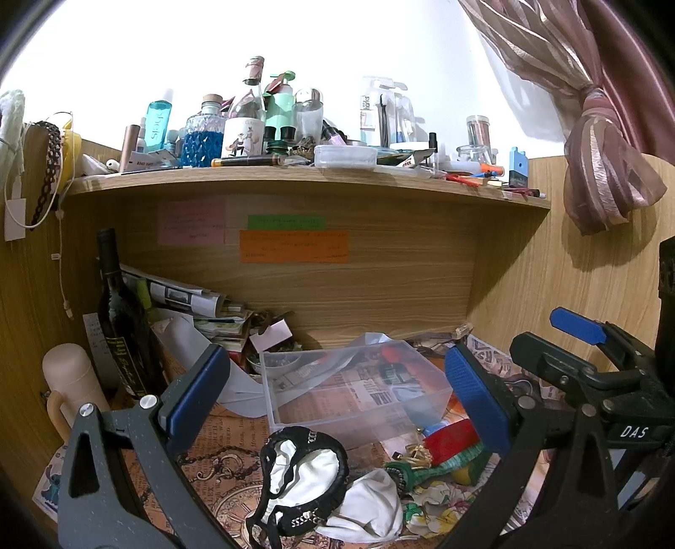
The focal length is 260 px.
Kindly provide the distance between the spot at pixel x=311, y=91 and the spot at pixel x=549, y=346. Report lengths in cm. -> 42
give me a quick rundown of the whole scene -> A gripper with blue-padded jaws is reaching toward a messy wooden desk with a clear plastic bin, crumpled fabric items, papers and a dark bottle on it. A curved shelf above holds assorted bottles, containers and small items, with paper notes stuck up underneath it. A shiny tied curtain hangs at the upper right.
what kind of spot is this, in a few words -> cluttered wooden desk with a shelf
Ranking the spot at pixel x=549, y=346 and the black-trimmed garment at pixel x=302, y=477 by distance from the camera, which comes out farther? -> black-trimmed garment at pixel x=302, y=477
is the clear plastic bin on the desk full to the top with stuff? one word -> No
